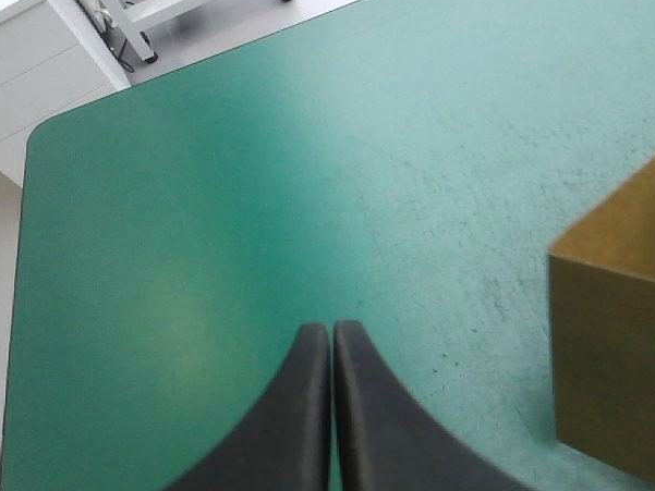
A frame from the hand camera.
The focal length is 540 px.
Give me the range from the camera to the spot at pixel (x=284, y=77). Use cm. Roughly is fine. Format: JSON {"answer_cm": 61}
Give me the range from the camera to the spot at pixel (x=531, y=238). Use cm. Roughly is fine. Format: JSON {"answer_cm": 45}
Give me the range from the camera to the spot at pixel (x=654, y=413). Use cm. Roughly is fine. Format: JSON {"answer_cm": 29}
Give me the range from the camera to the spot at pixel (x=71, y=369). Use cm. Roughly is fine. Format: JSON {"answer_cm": 49}
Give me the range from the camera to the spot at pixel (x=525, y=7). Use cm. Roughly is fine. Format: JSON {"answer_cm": 58}
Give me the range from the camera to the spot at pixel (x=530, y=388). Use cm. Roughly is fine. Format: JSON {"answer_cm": 39}
